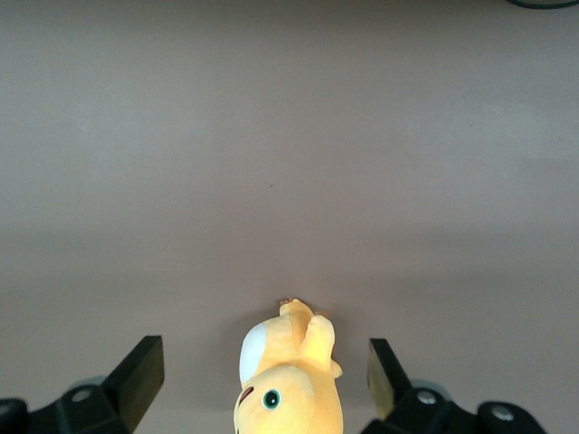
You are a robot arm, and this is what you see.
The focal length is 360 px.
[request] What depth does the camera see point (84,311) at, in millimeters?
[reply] 559 mm
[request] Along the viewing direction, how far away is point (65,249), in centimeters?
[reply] 54.8 cm
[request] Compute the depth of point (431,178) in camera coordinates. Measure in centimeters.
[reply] 52.1 cm
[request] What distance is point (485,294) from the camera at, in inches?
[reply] 21.4 in
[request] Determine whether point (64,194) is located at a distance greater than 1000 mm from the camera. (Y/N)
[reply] N
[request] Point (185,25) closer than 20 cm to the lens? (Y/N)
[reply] N
